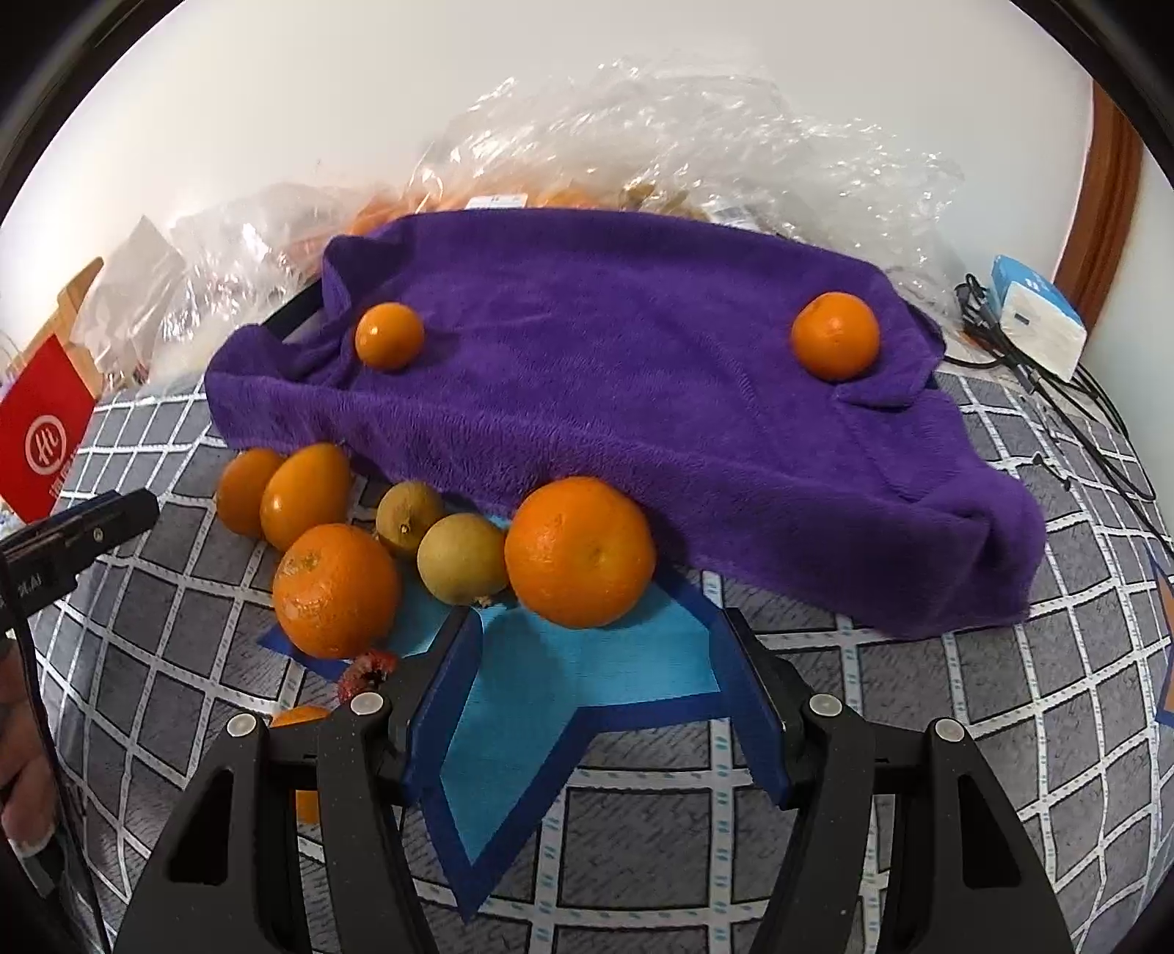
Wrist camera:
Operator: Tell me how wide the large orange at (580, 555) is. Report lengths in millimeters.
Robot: 38 mm.
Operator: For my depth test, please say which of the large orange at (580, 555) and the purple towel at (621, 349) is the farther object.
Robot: The purple towel.
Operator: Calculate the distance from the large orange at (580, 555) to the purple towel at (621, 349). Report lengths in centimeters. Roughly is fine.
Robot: 12 cm.
